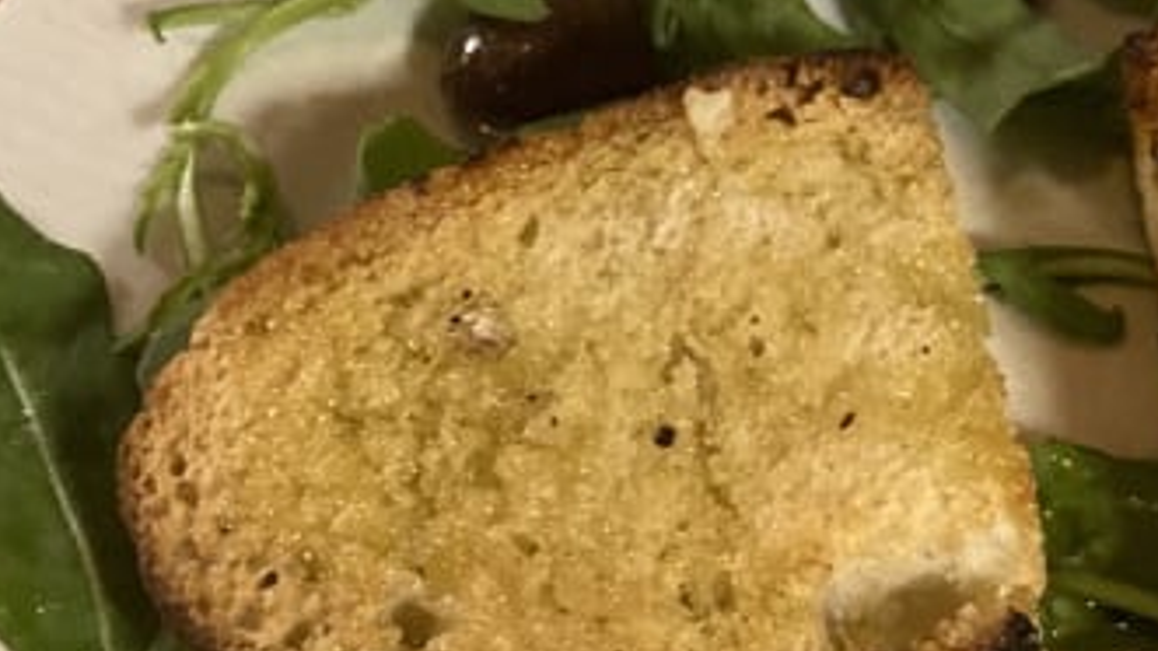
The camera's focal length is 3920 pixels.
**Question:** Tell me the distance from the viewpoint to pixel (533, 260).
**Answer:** ~417 millimetres

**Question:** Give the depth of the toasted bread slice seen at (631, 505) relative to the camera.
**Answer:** ~404 millimetres

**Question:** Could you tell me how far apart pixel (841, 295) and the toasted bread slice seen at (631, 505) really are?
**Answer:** ~34 millimetres

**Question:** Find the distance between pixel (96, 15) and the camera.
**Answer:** ~427 millimetres

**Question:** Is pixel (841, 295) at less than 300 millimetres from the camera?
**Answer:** no

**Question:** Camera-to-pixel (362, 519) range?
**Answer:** ~399 millimetres

